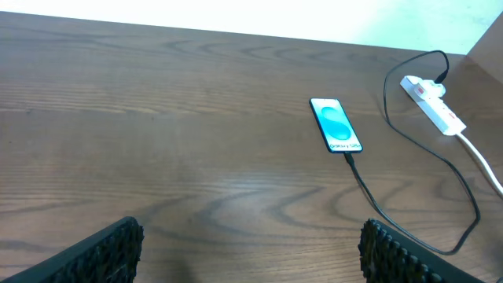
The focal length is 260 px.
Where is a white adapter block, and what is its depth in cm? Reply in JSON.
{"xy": [425, 90], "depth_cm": 64.4}
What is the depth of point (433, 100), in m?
0.647
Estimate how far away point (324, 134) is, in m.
0.526
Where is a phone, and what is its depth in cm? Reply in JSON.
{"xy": [334, 124], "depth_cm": 54.9}
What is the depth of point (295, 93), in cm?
61.1
